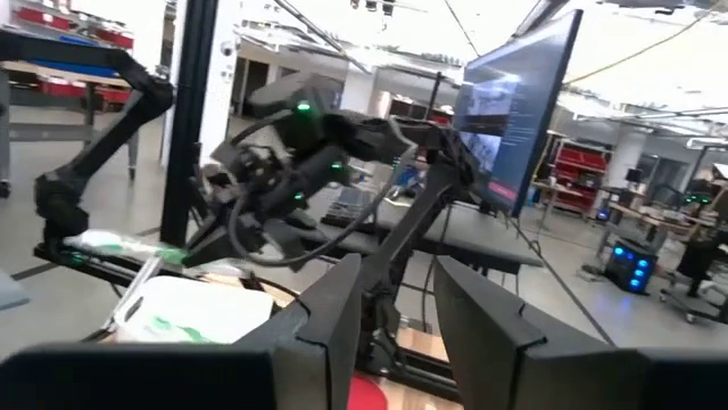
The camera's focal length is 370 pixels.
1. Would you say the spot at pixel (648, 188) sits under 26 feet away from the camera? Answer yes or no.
Yes.
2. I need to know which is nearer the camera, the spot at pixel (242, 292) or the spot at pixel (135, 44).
The spot at pixel (242, 292).
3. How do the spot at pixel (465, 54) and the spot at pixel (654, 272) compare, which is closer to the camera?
The spot at pixel (654, 272).
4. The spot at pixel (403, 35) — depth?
Approximately 15.4 feet.
